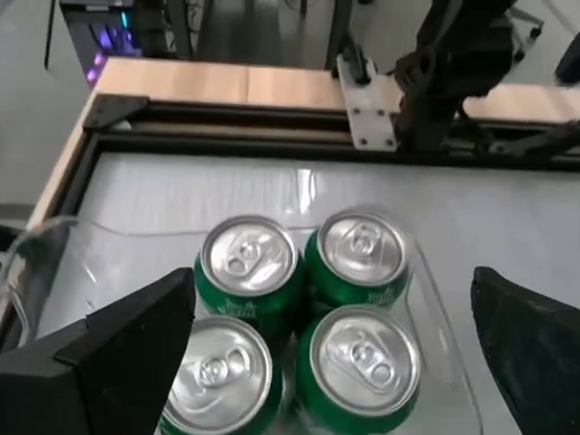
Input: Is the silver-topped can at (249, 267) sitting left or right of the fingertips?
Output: left
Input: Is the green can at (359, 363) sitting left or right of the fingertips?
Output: right
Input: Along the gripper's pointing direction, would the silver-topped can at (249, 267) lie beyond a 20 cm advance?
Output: no
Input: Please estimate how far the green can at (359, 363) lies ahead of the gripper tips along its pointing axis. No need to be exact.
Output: approximately 2 in
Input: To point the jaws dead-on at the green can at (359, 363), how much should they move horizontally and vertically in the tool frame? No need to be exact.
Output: 1 in right; 3 in down
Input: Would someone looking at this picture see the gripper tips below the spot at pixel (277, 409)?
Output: no
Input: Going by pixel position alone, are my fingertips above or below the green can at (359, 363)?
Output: above
